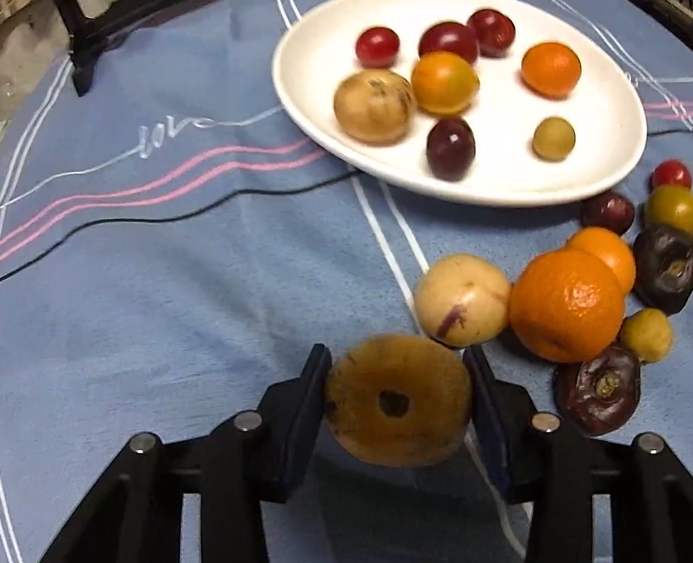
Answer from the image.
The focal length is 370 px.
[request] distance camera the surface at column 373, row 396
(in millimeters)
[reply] 100 mm.
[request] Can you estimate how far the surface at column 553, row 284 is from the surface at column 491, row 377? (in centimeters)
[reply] 4.3 cm.
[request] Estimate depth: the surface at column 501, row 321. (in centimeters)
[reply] 13.5 cm.
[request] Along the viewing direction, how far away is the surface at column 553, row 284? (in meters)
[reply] 0.112 m.
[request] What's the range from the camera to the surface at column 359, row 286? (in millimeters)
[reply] 167 mm.
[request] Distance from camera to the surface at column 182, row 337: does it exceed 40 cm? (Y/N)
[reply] N.
